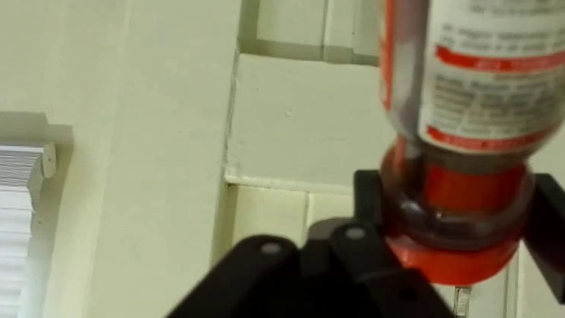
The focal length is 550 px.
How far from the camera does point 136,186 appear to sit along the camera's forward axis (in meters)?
0.411

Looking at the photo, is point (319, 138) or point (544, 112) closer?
point (544, 112)

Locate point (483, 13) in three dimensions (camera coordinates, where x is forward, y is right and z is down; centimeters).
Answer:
(9.0, 3.4, -2.5)

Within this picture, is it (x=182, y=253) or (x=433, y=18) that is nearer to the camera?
(x=433, y=18)

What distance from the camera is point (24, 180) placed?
467 millimetres

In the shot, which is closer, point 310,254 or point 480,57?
point 480,57

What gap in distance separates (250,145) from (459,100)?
1.016 ft

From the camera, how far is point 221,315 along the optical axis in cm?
10.0

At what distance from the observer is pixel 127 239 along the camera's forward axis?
0.408 metres

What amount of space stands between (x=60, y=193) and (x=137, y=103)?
4.59 inches

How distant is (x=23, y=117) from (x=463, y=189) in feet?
1.522

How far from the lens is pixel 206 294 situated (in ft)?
0.349

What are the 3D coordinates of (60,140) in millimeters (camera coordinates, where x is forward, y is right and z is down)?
(485, -182, -16)

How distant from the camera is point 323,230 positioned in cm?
13.8

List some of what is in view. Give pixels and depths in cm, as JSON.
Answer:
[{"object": "bottle", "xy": [505, 40], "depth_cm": 9.3}]

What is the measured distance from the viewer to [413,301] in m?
0.094

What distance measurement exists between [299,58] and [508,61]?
0.340m

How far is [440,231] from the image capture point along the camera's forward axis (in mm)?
138
